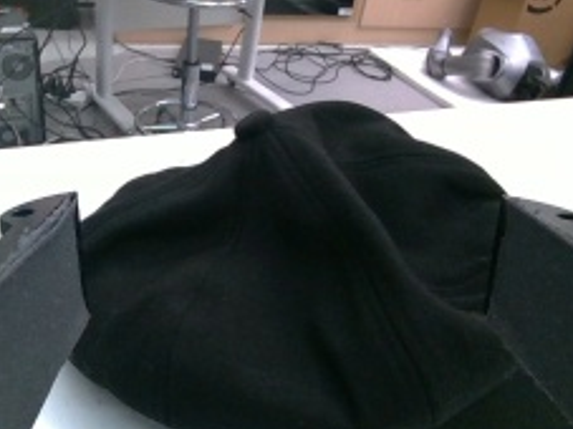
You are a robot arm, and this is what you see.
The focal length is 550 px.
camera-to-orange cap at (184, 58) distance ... not in view
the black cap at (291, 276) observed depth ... 22.5 centimetres
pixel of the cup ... not in the image
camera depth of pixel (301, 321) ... 21.6 centimetres
